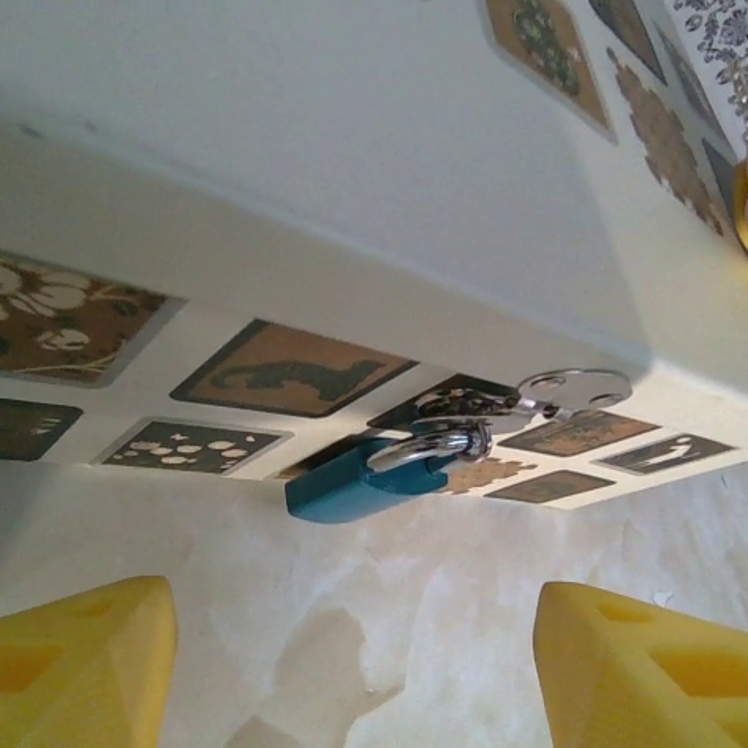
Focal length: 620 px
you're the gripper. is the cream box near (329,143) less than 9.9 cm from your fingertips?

yes

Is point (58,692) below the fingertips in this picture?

yes

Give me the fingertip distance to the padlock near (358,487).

3.1 cm

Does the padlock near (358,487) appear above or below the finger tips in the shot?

above

